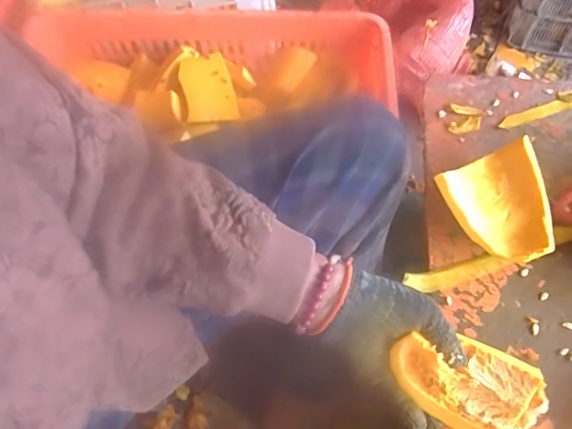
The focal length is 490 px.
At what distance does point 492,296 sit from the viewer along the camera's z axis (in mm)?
503

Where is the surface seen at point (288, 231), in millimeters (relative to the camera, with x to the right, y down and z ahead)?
(4, 14, 404)

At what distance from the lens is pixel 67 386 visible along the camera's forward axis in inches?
10.50

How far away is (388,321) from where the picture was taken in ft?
1.292

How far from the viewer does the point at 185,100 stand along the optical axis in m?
0.746

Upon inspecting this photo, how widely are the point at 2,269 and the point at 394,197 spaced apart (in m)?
0.324

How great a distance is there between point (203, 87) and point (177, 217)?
44.0 cm

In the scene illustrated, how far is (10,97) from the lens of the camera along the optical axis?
0.259 meters

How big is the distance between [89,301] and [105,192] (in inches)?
3.29

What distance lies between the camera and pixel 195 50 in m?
0.789

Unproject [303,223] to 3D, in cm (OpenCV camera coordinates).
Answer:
(1.8, 0.9, 42.9)

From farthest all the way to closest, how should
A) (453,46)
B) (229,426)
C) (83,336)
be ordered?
(453,46), (229,426), (83,336)

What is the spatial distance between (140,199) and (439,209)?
338 mm

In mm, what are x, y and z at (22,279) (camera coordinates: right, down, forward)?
(-128, 33, 259)

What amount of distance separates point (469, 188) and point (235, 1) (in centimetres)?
48.3

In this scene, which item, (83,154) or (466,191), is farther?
(466,191)

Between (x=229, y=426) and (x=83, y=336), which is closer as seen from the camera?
(x=83, y=336)

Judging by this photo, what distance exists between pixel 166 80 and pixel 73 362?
22.02 inches

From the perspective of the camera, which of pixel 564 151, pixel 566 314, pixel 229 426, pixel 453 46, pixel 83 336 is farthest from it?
pixel 453 46

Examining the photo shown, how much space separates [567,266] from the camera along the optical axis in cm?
51.5

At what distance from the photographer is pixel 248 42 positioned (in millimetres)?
799

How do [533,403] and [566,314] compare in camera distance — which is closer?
[533,403]

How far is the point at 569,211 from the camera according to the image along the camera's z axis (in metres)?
0.533
